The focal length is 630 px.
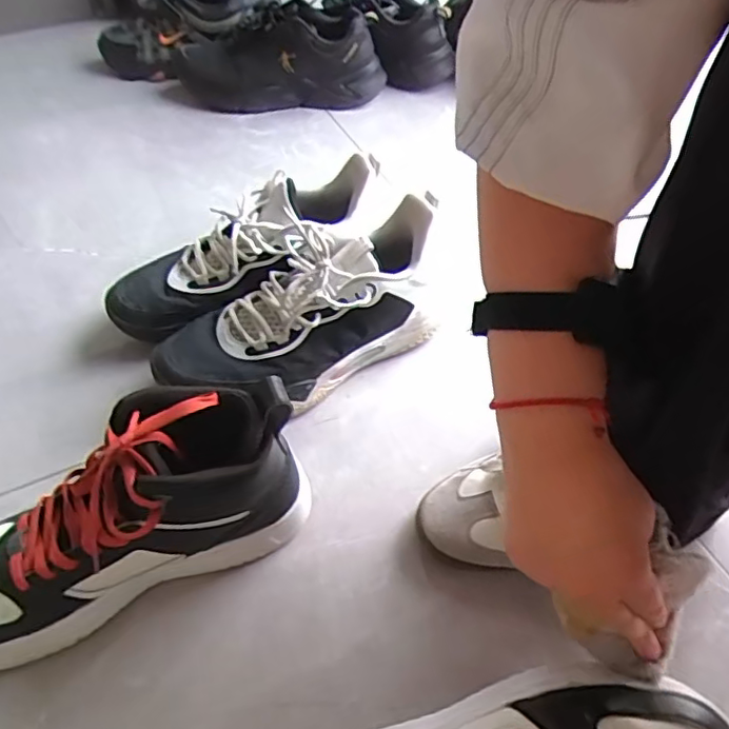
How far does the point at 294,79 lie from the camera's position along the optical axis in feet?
3.080

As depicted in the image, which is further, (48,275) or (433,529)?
(48,275)

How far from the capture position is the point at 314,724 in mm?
435

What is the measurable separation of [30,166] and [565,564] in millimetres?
862

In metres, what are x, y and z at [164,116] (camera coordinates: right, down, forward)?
(-0.306, -0.380, 0.961)

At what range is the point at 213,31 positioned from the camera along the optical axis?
985mm

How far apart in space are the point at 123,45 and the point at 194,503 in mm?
906

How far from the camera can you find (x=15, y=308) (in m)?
0.686

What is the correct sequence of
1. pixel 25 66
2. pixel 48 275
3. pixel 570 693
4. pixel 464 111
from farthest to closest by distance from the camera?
pixel 25 66 > pixel 48 275 > pixel 570 693 > pixel 464 111

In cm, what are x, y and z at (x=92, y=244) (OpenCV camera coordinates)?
(-33.2, -14.6, 76.6)

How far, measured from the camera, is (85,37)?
1.064 metres

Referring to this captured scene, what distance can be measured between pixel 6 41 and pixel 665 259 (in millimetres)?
1197

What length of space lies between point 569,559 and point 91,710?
34.9cm

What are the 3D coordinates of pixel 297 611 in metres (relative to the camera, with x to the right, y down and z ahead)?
(-0.052, 0.192, 0.488)

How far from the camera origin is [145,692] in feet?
1.478

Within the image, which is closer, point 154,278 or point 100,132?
point 154,278

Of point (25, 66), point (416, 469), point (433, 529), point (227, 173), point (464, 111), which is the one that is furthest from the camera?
point (25, 66)

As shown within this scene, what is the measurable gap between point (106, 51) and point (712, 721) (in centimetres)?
116.3

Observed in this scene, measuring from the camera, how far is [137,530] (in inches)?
15.59

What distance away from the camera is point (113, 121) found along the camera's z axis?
943 millimetres

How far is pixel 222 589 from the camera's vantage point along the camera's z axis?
1.637ft

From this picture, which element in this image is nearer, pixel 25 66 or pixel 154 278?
pixel 154 278

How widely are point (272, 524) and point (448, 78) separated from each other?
32.09 inches
